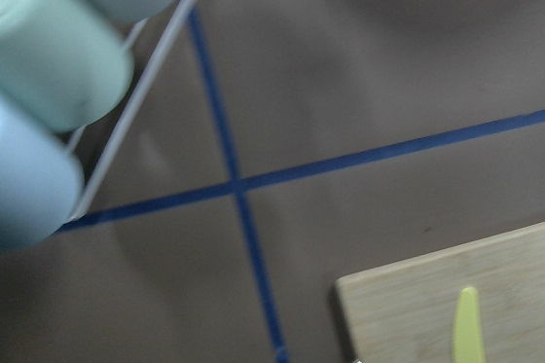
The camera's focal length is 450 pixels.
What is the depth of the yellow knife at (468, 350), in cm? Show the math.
Actual size ≈ 2.3 cm
Edge pixels: (453, 353), (483, 349)
Apparent size = √((483 − 453)² + (353 − 349)²) = 30 px
Depth = focal length × actual size / apparent size = 450 × 2.3 / 30 = 34.5 cm
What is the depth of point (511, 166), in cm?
35.4
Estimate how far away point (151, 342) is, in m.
0.343
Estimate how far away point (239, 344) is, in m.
0.346
